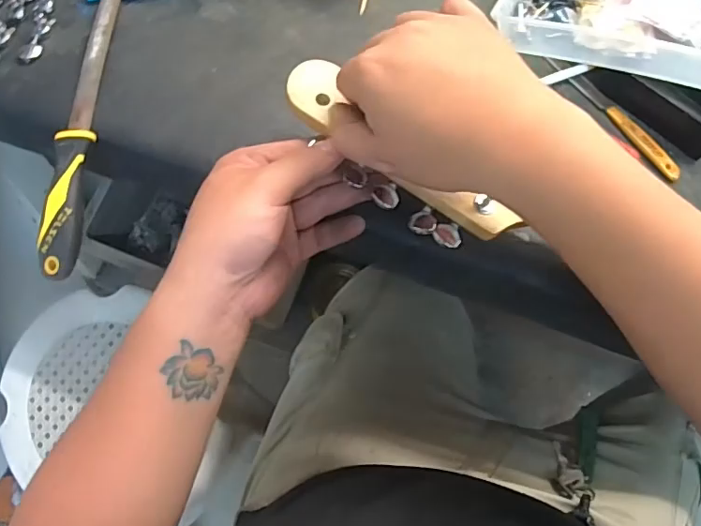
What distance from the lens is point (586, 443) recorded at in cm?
55.9

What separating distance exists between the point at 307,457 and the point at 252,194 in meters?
0.300

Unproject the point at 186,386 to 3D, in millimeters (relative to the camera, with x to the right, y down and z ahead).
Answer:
(-99, 73, 330)

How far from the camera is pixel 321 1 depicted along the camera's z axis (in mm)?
479

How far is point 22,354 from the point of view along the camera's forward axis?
65.6cm

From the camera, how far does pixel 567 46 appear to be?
0.459 meters

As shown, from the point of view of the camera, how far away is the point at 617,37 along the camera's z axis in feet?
1.392

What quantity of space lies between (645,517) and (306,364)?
39.6 cm

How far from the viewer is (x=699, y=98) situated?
42.6 cm

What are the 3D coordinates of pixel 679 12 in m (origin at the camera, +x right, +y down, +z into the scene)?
(0.285, -0.228, 0.416)

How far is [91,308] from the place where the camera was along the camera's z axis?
0.677m

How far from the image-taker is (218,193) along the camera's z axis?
1.102 feet

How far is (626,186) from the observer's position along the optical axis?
26.1cm

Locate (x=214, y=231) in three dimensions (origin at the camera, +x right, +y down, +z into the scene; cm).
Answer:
(-7.8, -1.8, 32.5)
